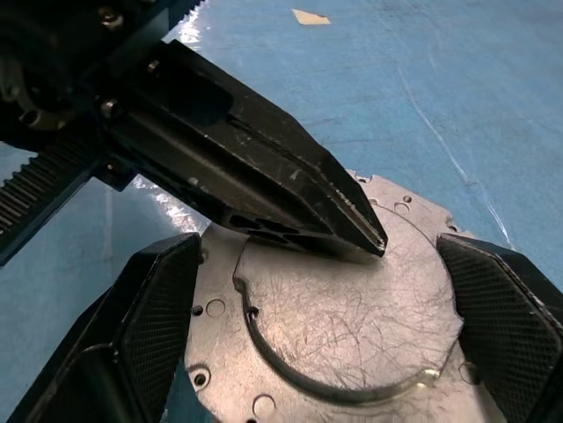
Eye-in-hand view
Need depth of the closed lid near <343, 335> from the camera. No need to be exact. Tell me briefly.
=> Approximately 80 mm.
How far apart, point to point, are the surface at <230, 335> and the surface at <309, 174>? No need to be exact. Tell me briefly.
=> I get 43 mm.
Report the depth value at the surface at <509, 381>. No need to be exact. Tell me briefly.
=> 68 mm.
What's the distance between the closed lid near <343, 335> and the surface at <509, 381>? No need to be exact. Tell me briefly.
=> They're about 33 mm apart.
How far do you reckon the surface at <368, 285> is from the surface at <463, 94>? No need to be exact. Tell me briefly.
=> Somewhere around 191 mm.
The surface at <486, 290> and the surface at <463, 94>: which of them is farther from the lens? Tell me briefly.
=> The surface at <463, 94>, I'd say.
